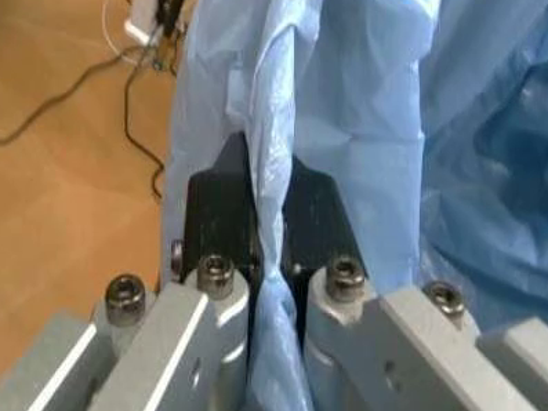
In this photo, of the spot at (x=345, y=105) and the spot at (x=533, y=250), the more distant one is the spot at (x=533, y=250).
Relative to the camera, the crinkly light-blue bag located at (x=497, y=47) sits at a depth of 158mm.
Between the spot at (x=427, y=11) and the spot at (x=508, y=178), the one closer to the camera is the spot at (x=427, y=11).
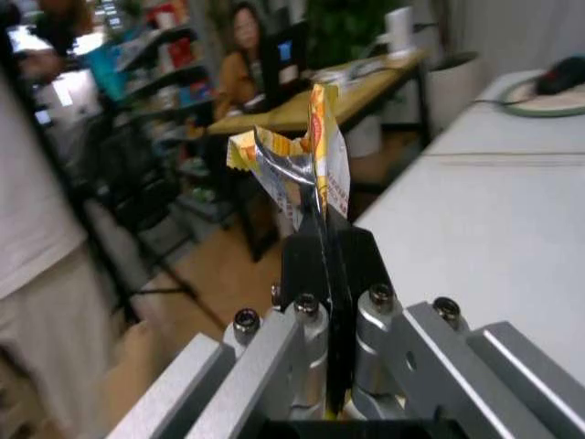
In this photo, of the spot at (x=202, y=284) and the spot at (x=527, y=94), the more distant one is the spot at (x=202, y=284).
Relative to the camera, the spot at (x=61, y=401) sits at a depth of 716mm.
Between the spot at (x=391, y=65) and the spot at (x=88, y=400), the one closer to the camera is the spot at (x=88, y=400).
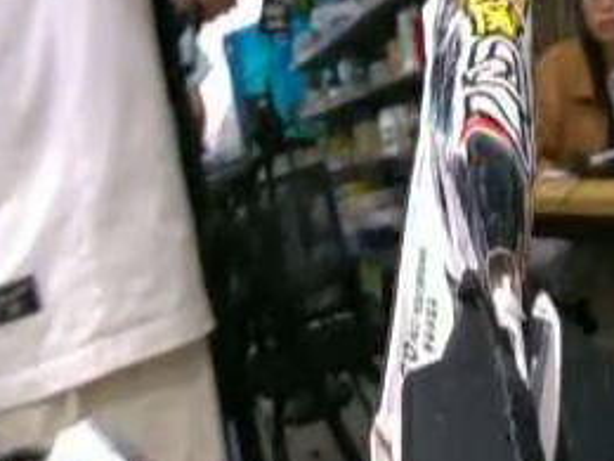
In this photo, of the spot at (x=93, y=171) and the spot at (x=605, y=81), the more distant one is the spot at (x=605, y=81).
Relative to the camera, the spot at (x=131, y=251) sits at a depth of 796mm.
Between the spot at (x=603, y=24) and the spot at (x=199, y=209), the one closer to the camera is the spot at (x=199, y=209).
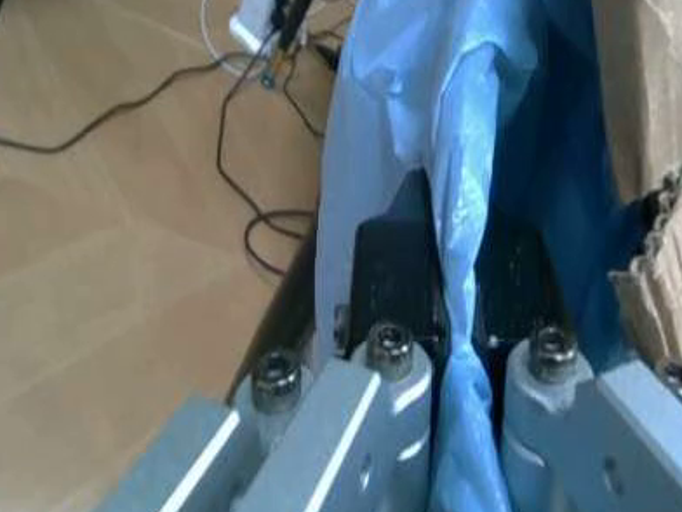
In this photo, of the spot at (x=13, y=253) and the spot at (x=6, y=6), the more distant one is the spot at (x=6, y=6).
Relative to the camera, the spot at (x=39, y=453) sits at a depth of 799mm.
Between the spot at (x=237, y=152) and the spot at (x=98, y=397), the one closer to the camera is the spot at (x=98, y=397).
